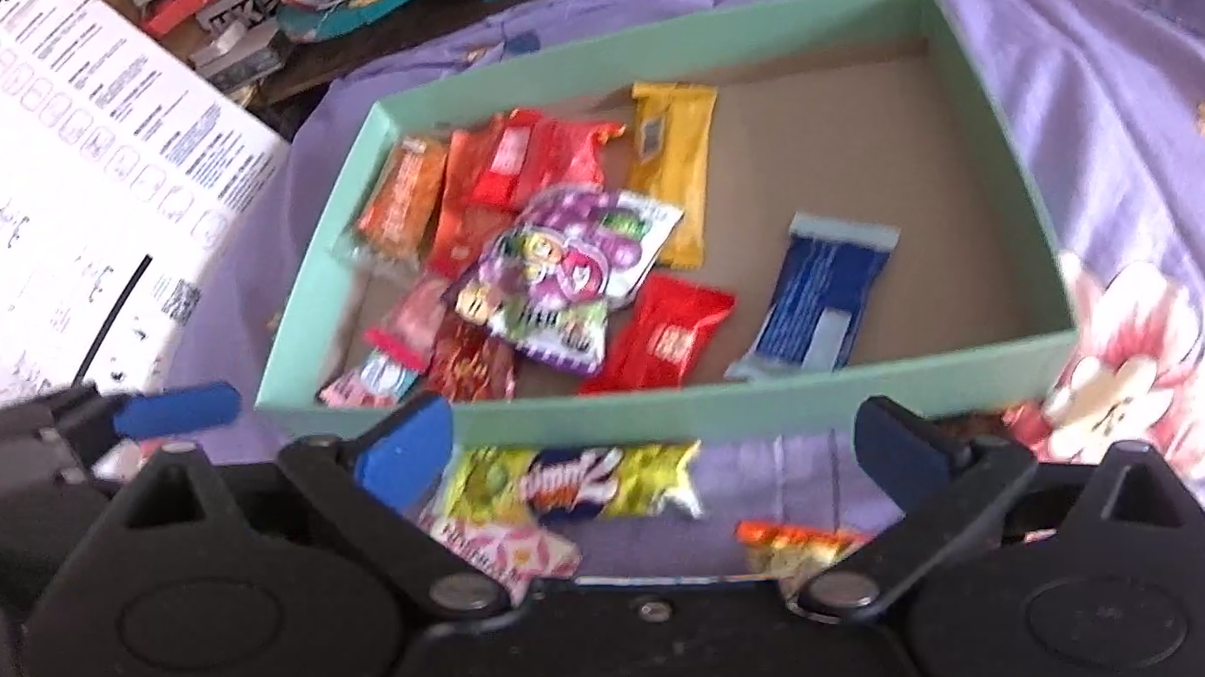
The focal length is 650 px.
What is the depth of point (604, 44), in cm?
38.8
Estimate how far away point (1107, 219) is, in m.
0.269
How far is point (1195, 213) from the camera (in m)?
0.256
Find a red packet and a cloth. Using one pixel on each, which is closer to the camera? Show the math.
Red packet: at (678, 317), depth: about 29.5 cm
Cloth: at (1107, 19), depth: about 34.9 cm
Compare the depths: 29.5 < 34.9
Closer: red packet
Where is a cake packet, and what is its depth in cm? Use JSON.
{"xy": [832, 266], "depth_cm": 28.9}
